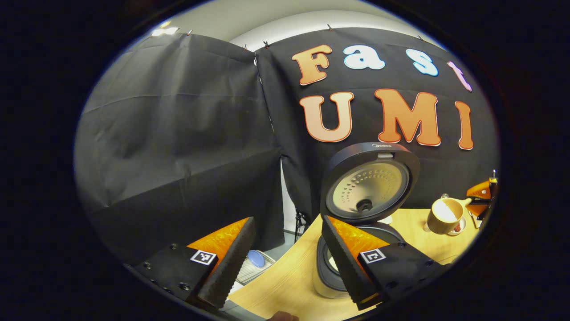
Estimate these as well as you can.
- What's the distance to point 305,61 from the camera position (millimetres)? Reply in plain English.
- Its depth is about 723 mm.
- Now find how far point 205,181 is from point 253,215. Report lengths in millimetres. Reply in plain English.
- Around 459 mm, point to point.
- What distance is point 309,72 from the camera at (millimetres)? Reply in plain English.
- Maybe 738 mm.
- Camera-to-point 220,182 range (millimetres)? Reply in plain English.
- Roughly 622 mm.
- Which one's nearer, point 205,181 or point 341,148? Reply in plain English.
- Going with point 205,181.
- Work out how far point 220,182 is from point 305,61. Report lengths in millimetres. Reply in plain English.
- They're about 990 mm apart.
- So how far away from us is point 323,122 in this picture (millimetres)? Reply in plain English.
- 802 mm, roughly.
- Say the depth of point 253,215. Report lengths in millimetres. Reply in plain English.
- Approximately 870 mm.
